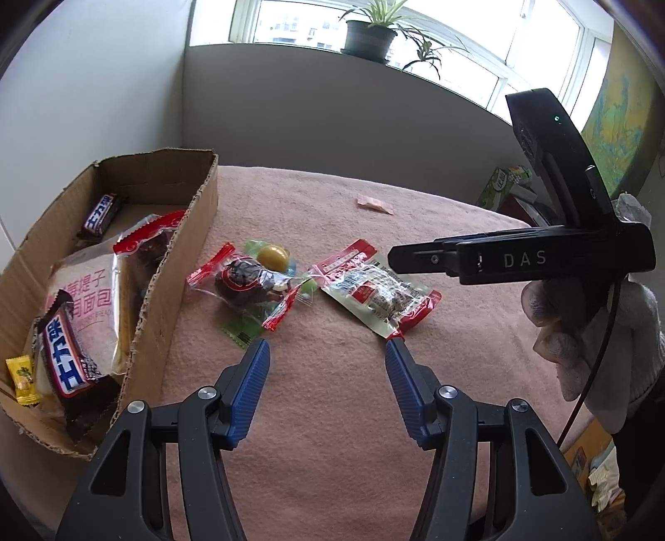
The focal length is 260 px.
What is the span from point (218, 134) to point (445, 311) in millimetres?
729

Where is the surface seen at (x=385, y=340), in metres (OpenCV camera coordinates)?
(0.044, 0.049, 0.186)

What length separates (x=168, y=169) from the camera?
208 millimetres

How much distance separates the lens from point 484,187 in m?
0.840

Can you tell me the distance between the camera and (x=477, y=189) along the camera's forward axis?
84.4cm

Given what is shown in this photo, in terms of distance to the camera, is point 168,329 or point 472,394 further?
point 472,394

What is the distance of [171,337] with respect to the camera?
143 mm

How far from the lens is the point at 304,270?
0.711 feet

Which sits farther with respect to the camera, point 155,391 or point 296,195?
point 296,195

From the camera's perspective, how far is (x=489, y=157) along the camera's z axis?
73.6 centimetres

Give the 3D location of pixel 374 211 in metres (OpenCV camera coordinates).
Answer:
(0.057, -0.078, 0.301)

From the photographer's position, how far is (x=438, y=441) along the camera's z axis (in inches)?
2.40

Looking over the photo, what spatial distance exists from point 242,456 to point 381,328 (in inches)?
5.20

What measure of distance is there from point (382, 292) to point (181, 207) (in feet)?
0.716

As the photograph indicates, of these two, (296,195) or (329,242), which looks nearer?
(329,242)

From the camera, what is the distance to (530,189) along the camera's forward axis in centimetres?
74.8

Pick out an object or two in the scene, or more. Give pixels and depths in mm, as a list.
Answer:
- cardboard box [182,249]: 145 mm

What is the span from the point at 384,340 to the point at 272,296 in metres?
0.089
